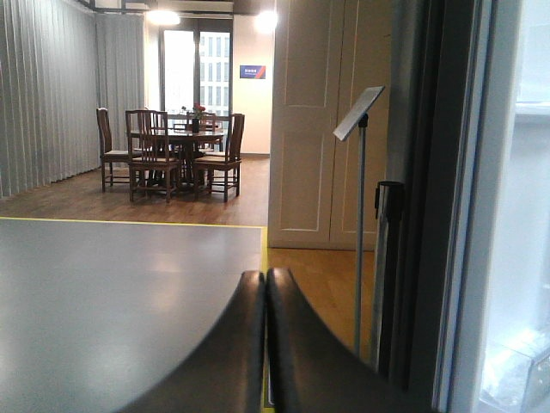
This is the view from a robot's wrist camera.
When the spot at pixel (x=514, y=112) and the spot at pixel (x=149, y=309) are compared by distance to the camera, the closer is the spot at pixel (x=514, y=112).
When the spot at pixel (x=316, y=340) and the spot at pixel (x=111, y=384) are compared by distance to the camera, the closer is the spot at pixel (x=316, y=340).
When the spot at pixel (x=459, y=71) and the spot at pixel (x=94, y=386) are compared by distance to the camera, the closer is the spot at pixel (x=459, y=71).
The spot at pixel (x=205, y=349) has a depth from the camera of 3.1 inches.
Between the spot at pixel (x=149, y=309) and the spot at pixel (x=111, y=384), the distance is 24.3 inches.
